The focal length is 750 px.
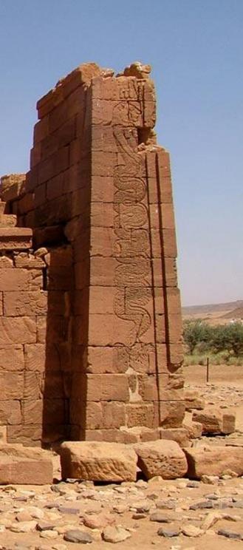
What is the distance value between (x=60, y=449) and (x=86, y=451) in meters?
0.54

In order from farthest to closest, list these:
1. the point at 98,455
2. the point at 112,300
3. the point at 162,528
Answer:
the point at 112,300, the point at 98,455, the point at 162,528

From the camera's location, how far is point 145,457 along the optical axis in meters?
8.58

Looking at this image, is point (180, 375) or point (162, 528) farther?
point (180, 375)

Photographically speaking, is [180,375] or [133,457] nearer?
[133,457]

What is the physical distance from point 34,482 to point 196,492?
5.75ft

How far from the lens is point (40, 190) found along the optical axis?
12.8 m

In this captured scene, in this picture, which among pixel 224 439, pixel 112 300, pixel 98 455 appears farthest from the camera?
pixel 224 439

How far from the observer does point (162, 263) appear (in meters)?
10.7

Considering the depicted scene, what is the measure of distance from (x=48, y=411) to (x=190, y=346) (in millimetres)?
29384

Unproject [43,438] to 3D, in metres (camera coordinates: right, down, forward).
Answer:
(-1.12, 2.36, 10.77)

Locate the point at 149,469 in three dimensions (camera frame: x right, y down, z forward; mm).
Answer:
(319, 2214, 8484)

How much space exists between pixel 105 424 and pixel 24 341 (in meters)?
1.74

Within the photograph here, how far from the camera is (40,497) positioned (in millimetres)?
7516

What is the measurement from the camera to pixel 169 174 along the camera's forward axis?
11.0m

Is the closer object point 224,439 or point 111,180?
point 111,180

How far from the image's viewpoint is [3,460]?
816cm

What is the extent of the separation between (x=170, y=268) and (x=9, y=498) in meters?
4.44

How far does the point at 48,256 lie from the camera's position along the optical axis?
11.1 meters

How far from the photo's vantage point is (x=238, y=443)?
488 inches

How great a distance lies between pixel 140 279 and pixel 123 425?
81.3 inches

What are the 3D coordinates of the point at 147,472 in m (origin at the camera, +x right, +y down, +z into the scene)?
(0.29, 2.24, 8.48)

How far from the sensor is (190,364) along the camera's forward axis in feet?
106
